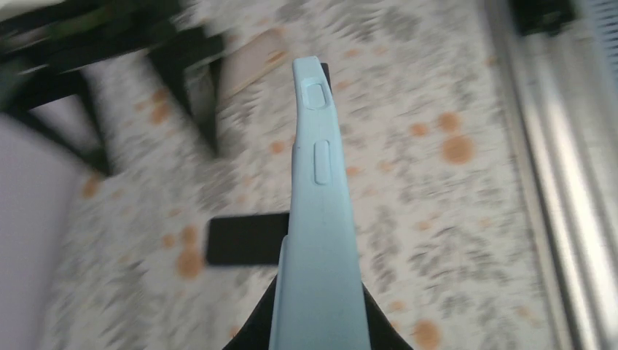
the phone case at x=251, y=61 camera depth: 21 inches
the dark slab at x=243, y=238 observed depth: 17 inches
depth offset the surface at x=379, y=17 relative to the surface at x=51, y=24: 14 inches
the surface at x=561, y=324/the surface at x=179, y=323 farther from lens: The surface at x=179, y=323
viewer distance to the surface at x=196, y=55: 6 inches
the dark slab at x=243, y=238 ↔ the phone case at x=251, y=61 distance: 12 inches
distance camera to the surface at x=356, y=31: 20 inches
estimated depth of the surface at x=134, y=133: 23 inches
